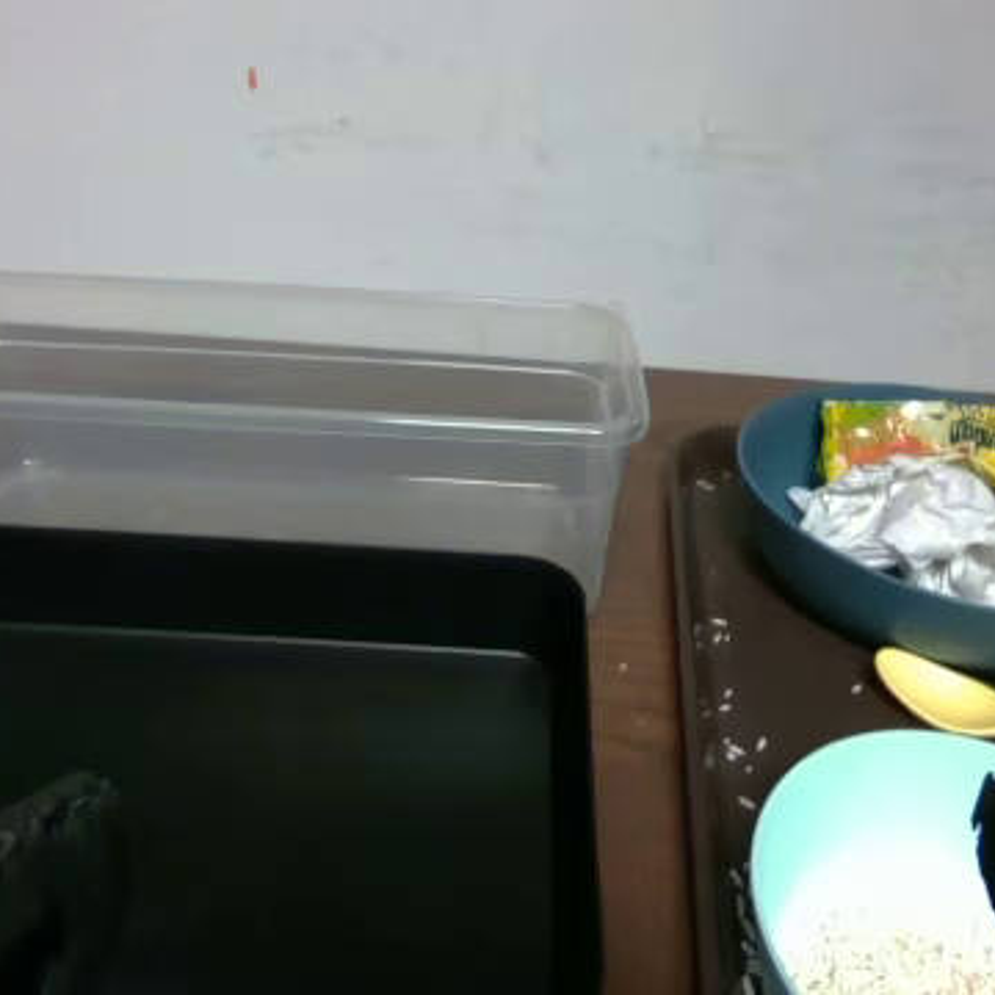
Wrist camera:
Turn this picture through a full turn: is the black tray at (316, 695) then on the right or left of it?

left

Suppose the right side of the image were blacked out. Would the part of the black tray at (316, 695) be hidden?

no

